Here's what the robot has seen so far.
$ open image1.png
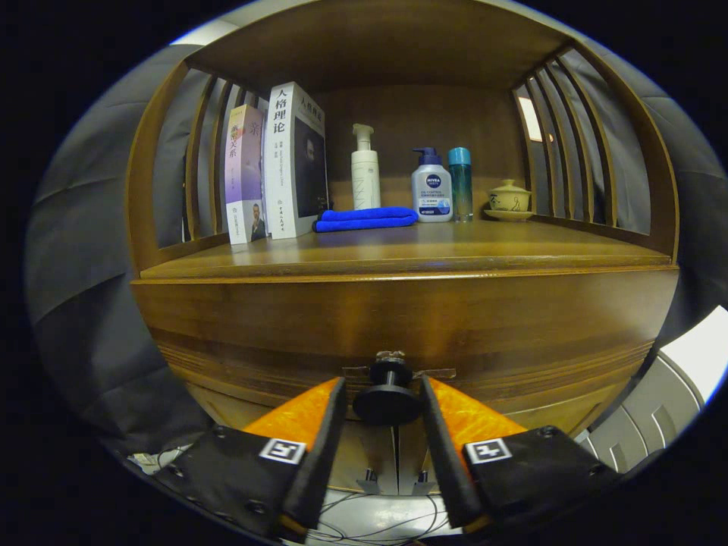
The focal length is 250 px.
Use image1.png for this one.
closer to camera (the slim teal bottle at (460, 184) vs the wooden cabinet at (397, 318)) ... the wooden cabinet
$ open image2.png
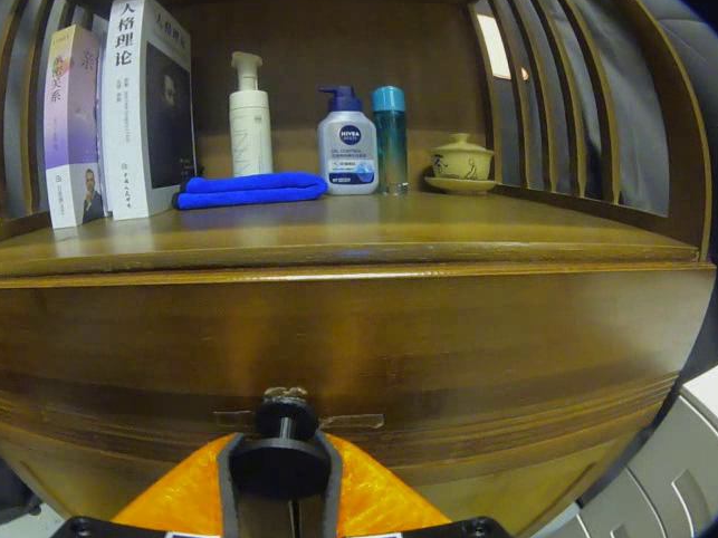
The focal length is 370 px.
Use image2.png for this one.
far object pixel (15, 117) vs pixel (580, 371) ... pixel (15, 117)
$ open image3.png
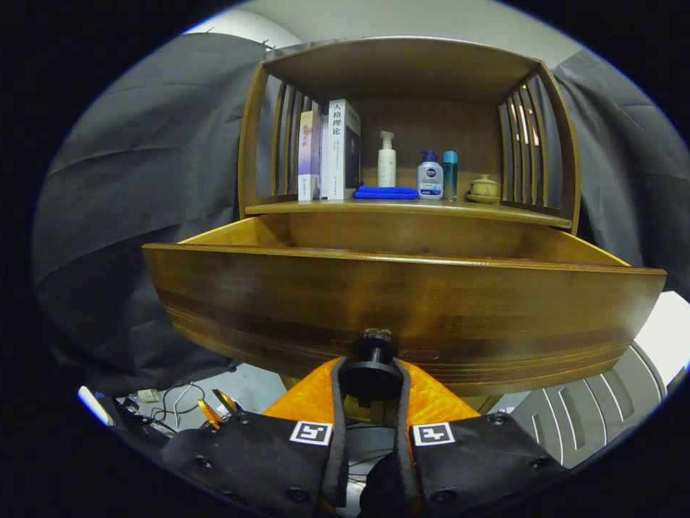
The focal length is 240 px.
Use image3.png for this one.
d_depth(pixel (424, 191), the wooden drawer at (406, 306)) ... 36.5 centimetres
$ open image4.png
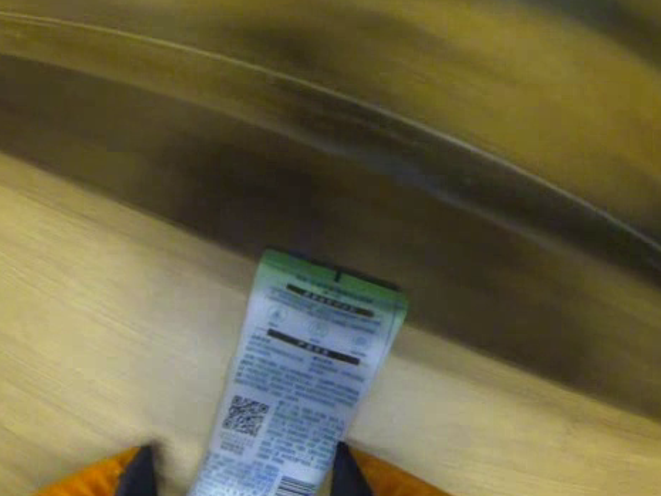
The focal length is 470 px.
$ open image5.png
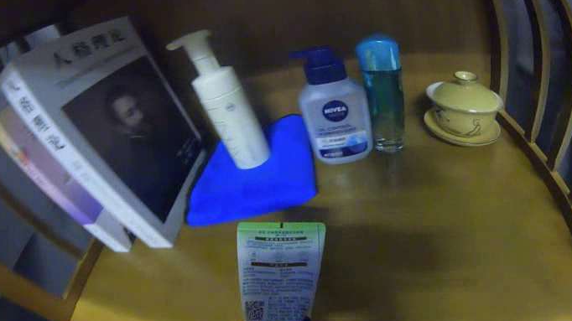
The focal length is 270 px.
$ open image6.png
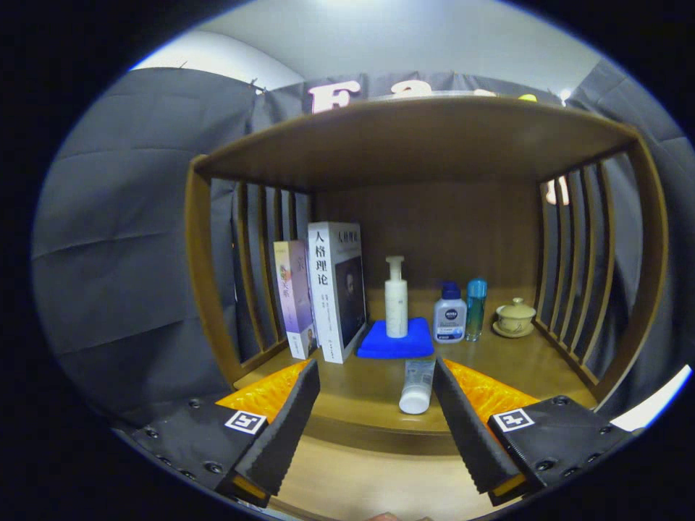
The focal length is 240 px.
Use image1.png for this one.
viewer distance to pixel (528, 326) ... 12.9 centimetres
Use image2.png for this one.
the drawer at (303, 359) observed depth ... 15.0 centimetres
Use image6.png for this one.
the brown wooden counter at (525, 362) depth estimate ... 26.8 centimetres
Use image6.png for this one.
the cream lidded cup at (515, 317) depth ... 34.6 centimetres
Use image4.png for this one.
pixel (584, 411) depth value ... 16.8 centimetres
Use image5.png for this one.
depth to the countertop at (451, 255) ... 16.7 centimetres
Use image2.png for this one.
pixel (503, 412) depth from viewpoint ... 17.1 centimetres
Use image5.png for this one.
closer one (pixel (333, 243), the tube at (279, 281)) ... the tube at (279, 281)
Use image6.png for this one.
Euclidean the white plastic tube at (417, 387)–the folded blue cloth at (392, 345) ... 14.8 centimetres
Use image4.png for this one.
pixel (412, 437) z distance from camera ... 15.6 centimetres
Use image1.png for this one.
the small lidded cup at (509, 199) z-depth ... 33.3 centimetres
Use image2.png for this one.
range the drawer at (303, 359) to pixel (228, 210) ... 17.4 centimetres
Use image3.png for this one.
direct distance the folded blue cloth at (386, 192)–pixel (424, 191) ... 9.9 centimetres
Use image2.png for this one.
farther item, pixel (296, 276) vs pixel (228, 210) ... pixel (228, 210)
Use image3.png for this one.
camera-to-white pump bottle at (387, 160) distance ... 50.4 centimetres
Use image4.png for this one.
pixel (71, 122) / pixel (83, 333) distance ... 10.8 centimetres
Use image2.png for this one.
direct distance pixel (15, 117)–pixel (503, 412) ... 47.1 centimetres
